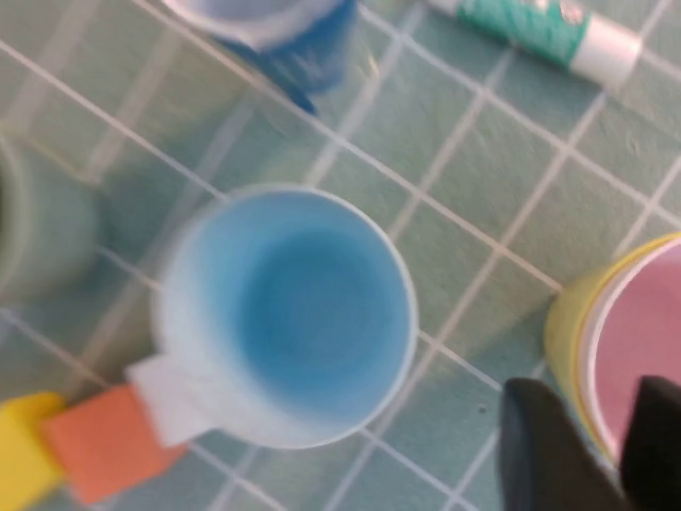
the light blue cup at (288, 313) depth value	27.1 cm
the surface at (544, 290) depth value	27.2 cm
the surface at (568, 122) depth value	26.8 cm
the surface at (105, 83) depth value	29.1 cm
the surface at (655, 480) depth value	10.5 cm
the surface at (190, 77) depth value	28.7 cm
